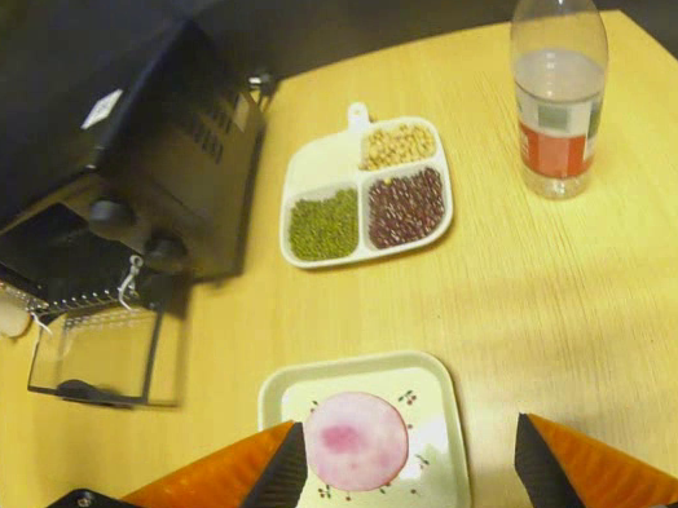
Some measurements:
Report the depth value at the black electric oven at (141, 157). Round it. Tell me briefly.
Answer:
About 27cm.
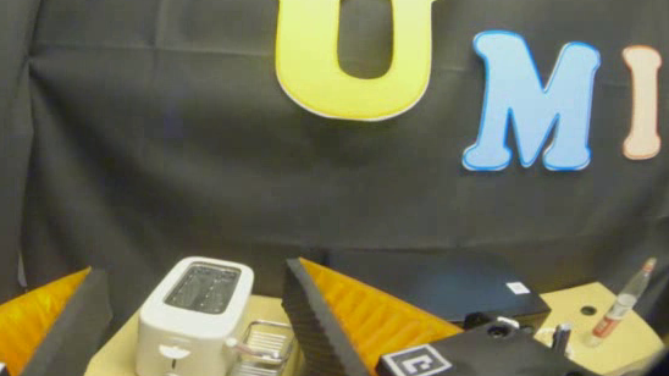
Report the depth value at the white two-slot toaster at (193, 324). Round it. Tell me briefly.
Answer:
About 46cm.
